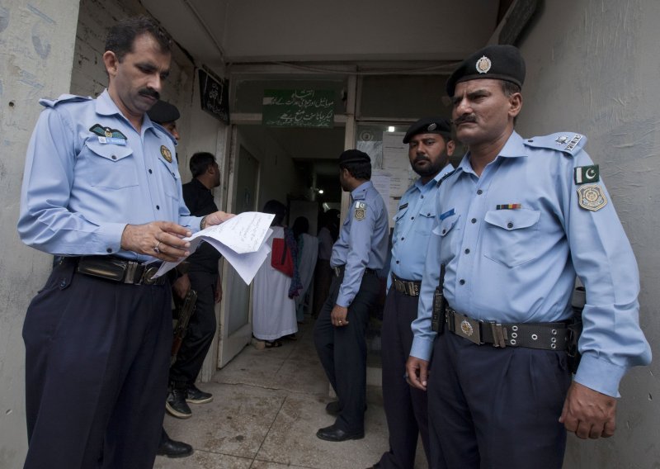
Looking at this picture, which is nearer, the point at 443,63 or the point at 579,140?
the point at 579,140

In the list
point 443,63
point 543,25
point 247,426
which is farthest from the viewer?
point 443,63

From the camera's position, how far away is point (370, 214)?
9.30 feet

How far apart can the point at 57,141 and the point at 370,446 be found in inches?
104

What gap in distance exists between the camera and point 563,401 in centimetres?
118

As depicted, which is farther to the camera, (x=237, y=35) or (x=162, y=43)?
(x=237, y=35)

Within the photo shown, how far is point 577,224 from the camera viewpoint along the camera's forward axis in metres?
1.17

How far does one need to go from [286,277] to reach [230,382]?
1536mm

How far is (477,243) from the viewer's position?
54.5 inches

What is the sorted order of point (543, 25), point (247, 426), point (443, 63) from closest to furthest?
point (543, 25) < point (247, 426) < point (443, 63)

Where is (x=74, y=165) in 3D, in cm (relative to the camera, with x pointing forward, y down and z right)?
(132, -24, -89)

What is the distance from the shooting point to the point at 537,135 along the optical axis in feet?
7.25

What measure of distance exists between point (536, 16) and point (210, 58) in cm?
273

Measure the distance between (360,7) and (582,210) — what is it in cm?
304

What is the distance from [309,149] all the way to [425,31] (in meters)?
4.91

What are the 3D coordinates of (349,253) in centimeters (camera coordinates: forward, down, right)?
(278, 14, 14)

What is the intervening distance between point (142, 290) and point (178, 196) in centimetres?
50

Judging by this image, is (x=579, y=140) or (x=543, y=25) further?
(x=543, y=25)

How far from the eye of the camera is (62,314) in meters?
1.26

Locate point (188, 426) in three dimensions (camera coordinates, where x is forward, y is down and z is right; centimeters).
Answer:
(283, 143, -106)

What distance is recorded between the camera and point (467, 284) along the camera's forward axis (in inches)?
53.5

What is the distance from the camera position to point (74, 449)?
4.11 ft

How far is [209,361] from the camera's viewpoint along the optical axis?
3.65 m
